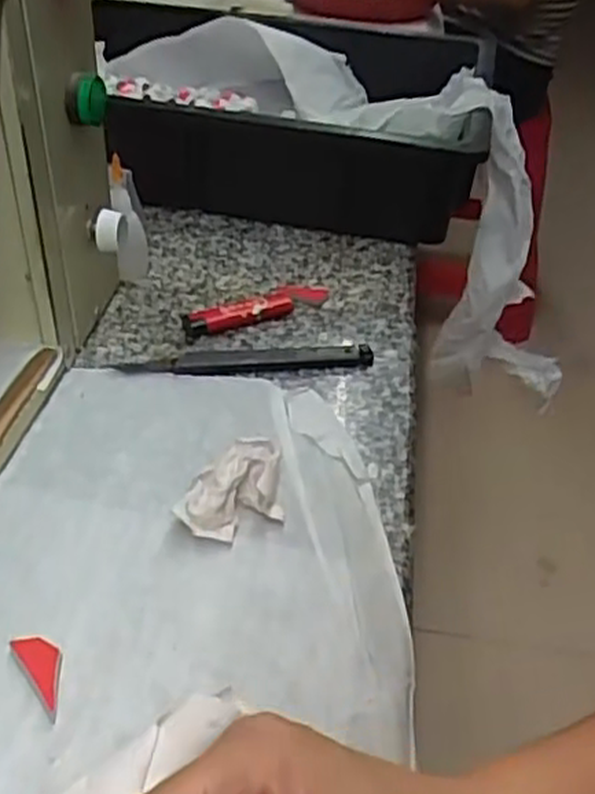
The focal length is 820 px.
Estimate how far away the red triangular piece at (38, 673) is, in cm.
33.4
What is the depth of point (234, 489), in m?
0.391
